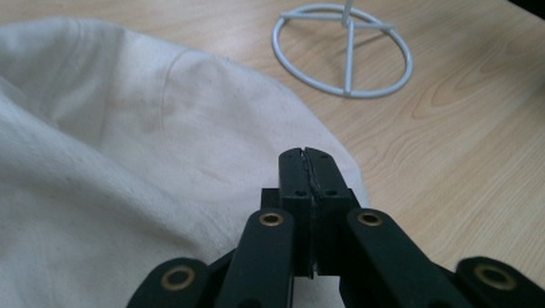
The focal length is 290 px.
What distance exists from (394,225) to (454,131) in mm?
213

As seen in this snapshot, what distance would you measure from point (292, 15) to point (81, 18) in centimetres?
19.7

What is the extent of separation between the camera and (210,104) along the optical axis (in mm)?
209

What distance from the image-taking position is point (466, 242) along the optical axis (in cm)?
18.5

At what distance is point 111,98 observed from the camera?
0.677 ft

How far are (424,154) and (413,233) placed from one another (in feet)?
0.225

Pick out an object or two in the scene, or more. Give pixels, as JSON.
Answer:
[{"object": "white wire rack", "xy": [343, 51]}, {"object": "cap", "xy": [108, 170]}]

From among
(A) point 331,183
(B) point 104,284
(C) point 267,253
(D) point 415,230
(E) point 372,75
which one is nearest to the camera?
(C) point 267,253

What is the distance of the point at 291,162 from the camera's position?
4.20 inches

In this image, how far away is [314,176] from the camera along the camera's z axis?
9.2 centimetres

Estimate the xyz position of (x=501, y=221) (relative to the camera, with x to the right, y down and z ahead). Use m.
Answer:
(0.156, 0.046, 0.197)

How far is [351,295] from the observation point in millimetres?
73

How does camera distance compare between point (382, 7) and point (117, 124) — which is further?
point (382, 7)

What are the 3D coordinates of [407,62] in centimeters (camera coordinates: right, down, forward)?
(13.0, -8.8, 28.1)

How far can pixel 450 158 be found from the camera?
0.224m

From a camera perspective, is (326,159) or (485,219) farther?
(485,219)

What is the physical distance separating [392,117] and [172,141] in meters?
0.173

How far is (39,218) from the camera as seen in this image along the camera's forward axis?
0.487 ft
